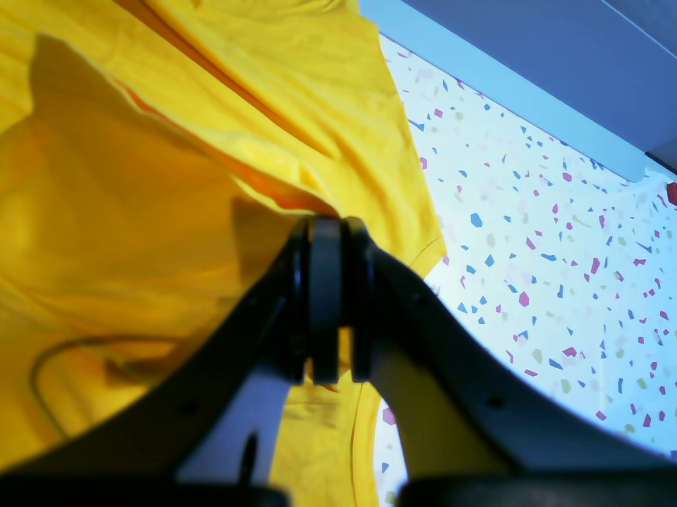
1. How much distance separates the camera from the surface at (450, 44)?
A) 43.5 cm
B) 86.0 cm
A)
2. Say the depth of the surface at (300, 80).
A) 32.6 cm
B) 212.1 cm
C) 60.9 cm
D) 113.7 cm
A)
3. Does the surface at (374, 74) lie farther from the camera than the surface at (625, 234)?
A) Yes
B) No
B)
4. What's the camera's distance to the surface at (331, 73)?
A) 34.5 cm
B) 313.0 cm
C) 150.1 cm
D) 72.0 cm
A)
5. In this picture, how far from the camera is the surface at (577, 333)?
A) 38.2 cm
B) 331.7 cm
C) 161.5 cm
D) 78.6 cm
A)
6. How far off is the surface at (586, 301) from whoever took this picture?
A) 40.2 cm
B) 61.6 cm
A)
